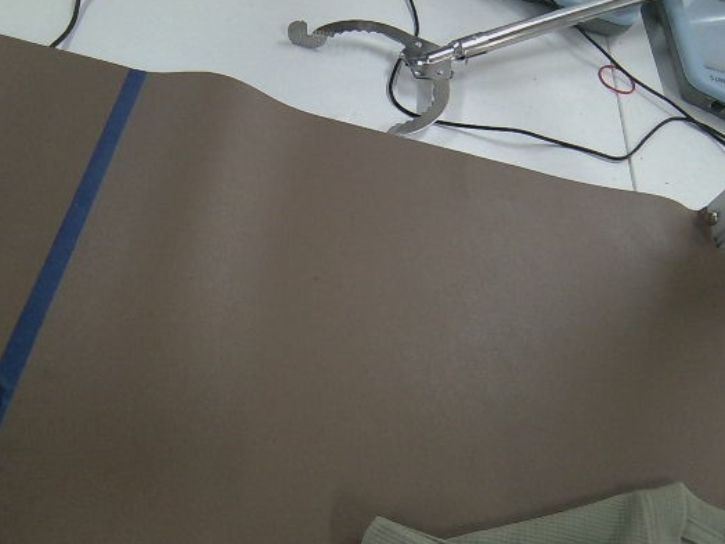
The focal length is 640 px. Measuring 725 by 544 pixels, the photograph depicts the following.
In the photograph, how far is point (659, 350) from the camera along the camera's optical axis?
35.6 centimetres

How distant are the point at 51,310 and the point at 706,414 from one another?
1.084 ft

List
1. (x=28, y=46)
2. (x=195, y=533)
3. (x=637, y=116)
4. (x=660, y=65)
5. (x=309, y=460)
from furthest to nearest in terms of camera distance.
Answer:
(x=660, y=65)
(x=637, y=116)
(x=28, y=46)
(x=309, y=460)
(x=195, y=533)

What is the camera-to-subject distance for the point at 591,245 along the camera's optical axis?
38.8cm

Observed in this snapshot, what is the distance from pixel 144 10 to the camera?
1.830ft

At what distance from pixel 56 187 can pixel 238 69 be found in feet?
0.87

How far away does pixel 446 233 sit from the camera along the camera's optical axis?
0.36m

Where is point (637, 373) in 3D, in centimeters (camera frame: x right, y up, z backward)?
(14.7, -5.4, -34.4)

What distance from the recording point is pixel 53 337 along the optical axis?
276 mm

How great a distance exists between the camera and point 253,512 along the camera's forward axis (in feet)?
0.84

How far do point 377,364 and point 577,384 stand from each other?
0.351 ft

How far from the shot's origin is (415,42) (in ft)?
1.93

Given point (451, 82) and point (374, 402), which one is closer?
point (374, 402)

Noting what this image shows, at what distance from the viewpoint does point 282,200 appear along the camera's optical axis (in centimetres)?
34.9

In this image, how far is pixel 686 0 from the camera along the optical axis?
761mm

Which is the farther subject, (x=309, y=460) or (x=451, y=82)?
(x=451, y=82)

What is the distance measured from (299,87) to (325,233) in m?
0.25

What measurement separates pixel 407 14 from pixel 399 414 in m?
0.48

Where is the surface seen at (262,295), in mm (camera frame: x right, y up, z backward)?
(-49, -12, -314)

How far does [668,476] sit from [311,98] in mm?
391

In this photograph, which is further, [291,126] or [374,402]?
[291,126]

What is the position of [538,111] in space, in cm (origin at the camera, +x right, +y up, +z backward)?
(16.9, 15.4, -62.5)

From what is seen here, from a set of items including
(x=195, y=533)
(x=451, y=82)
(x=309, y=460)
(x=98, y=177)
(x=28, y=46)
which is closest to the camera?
(x=195, y=533)
